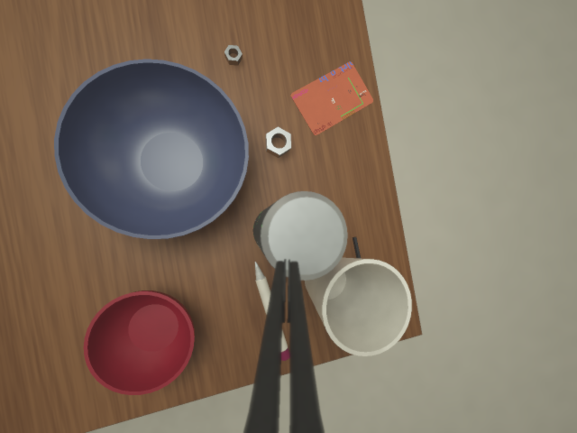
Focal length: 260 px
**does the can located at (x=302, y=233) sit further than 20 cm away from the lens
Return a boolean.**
false

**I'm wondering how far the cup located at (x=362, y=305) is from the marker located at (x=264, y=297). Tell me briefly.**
Around 9.8 cm.

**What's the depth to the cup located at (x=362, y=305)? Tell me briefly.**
Depth: 24.7 cm.

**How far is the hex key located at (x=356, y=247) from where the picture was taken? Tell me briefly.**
Estimated at 29.2 cm.

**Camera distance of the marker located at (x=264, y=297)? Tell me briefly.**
26.6 cm.

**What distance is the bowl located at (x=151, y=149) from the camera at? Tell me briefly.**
It's 25.8 cm away.

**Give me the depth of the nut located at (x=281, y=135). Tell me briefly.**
27.7 cm or so.

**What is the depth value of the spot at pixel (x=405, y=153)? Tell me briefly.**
Roughly 108.2 cm from the viewpoint.

